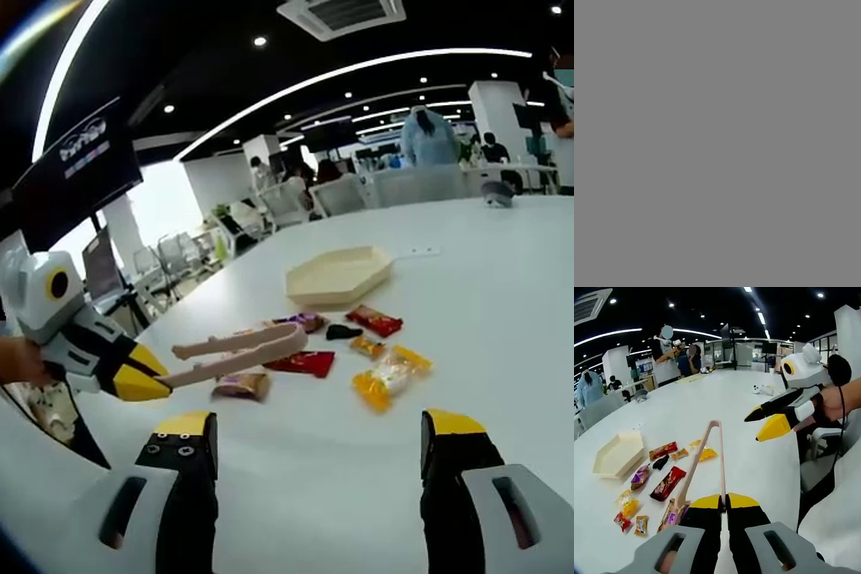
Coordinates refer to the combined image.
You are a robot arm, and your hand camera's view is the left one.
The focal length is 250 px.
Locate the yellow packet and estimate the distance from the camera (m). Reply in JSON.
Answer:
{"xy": [388, 372], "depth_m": 0.221}

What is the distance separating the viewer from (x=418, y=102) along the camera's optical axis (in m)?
4.442

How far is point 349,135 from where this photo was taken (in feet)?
8.145

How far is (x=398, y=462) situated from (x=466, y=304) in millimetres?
236

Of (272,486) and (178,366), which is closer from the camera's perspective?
(272,486)

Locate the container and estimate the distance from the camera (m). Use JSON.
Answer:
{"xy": [340, 276], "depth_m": 0.494}

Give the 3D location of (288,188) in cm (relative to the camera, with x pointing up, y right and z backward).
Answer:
(87.6, -0.1, -213.3)

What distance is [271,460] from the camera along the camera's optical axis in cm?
19.3

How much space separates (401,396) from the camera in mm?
206

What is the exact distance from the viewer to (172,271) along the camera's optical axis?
2765mm

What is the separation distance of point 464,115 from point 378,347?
7.122 meters

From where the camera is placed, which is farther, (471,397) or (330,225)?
(330,225)

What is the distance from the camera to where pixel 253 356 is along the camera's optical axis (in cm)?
16.0

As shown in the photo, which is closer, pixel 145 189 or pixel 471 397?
pixel 471 397

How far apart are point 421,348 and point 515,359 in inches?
4.43

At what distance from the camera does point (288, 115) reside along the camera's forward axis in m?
4.852

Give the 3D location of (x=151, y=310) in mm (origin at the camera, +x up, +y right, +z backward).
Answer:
(-214, -1347, -2235)

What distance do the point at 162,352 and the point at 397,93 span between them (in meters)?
6.310

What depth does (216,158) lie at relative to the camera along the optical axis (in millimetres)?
5597
